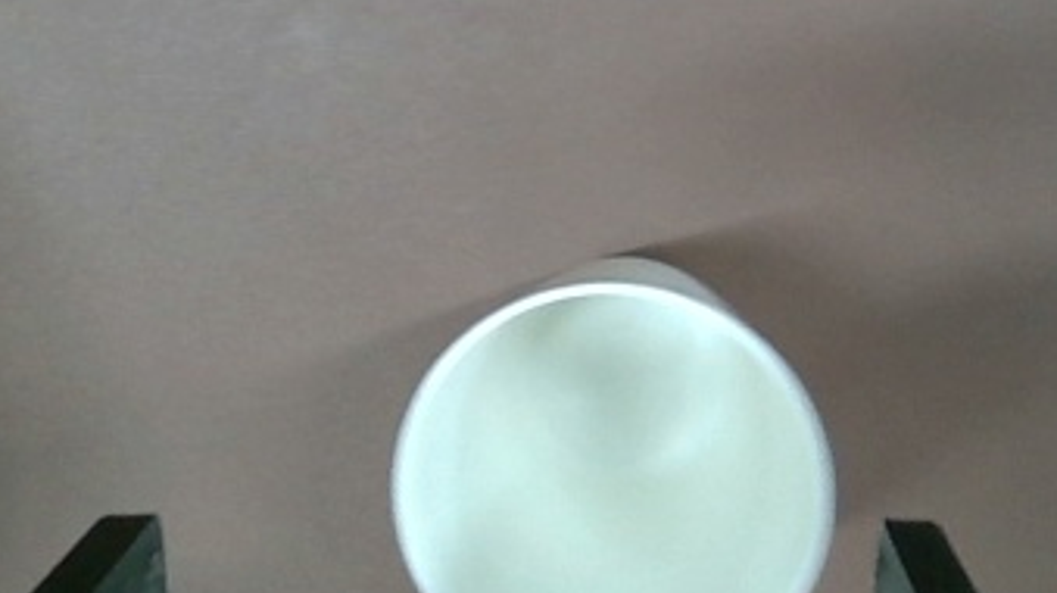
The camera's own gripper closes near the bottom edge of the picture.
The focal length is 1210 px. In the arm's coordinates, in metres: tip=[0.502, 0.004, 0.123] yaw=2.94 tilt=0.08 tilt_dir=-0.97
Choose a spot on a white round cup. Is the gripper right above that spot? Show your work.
White round cup: pixel (609, 460)
Where the gripper would land: (584, 374)
Offset right in the image ~ 0.006 m
Offset up in the image ~ -0.020 m
Image right, in the arm's axes = (cos(yaw), sin(yaw)) = (cos(2.94), sin(2.94)) = (-0.980, 0.200)
Image up, in the arm's axes = (-sin(yaw), cos(yaw)) = (-0.200, -0.980)
Move = offset right * image right + offset up * image up = 0.006 * (-0.980, 0.200) + (-0.020) * (-0.200, -0.980) = (-0.002, 0.021) m
New position = tip + move = (0.502, 0.004) + (-0.002, 0.021) = (0.500, 0.025) m
Distance to move = sqrt((-0.002)**2 + 0.021**2) = 0.021 m
Lined up (within 0.02 m)? 0.021 >= 0.02, so no
